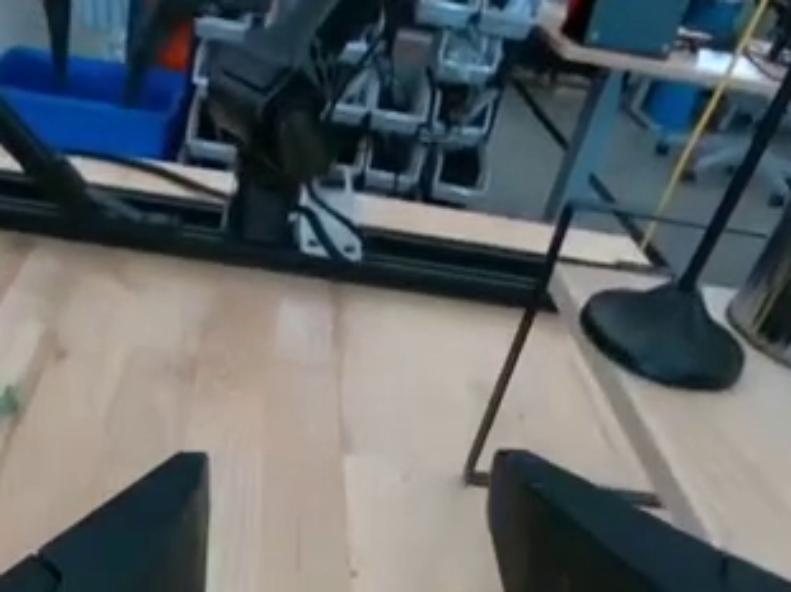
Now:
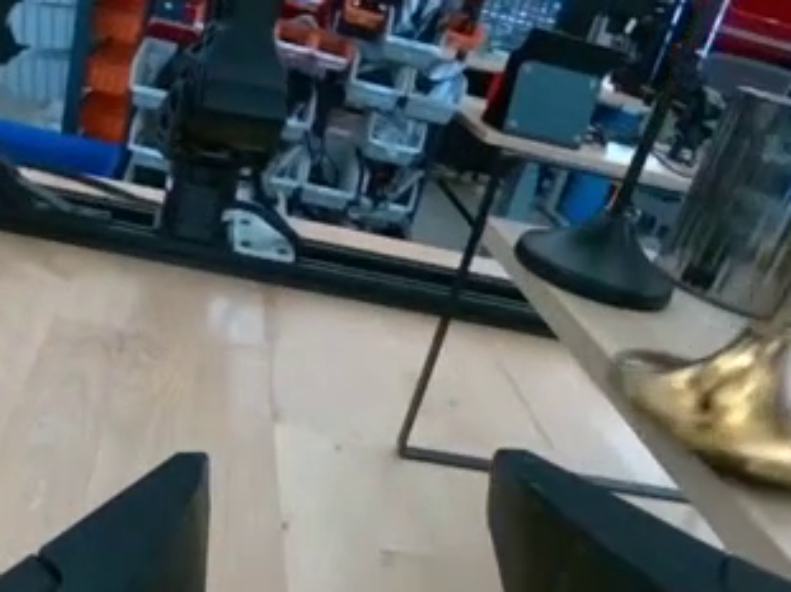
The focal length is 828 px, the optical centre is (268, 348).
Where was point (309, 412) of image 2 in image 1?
[378, 436]
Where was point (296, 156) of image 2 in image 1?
[364, 80]
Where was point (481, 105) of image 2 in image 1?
[562, 14]
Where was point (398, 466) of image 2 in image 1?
[464, 495]
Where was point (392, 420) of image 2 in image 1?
[462, 442]
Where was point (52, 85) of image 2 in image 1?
[113, 13]
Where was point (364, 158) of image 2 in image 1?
[436, 81]
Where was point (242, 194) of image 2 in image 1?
[306, 198]
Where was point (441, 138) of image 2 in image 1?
[518, 49]
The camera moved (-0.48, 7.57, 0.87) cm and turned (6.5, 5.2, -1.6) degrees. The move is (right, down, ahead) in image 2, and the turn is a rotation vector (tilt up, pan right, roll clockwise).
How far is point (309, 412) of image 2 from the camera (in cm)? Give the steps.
In image 1: (378, 436)
Lens distortion: small
With the camera's turn undone = (378, 436) rotated by (-6.5, -5.2, 1.6) degrees = (300, 534)
Parallax in y = 534 - 412 = 122 px
Pixels from centre = 534 - 348 = 186 px
Depth = (focal length * move down - pixels from centre * move ahead) / parallax = (828 * 7.57 - 186 * 0.87) / 122 = (6267.96 - 161.82) / 122 = 6106.14 / 122 = 50.1 cm
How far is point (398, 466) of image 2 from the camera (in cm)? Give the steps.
In image 1: (464, 495)
Lens distortion: small
With the camera's turn undone = (464, 495) rotated by (-6.5, -5.2, 1.6) degrees = (385, 595)
Parallax in y = 595 - 466 = 129 px
Pixels from centre = 595 - 348 = 247 px
Depth = (focal length * move down - pixels from centre * move ahead) / parallax = (828 * 7.57 - 247 * 0.87) / 129 = (6267.96 - 214.89) / 129 = 6053.07 / 129 = 46.9 cm
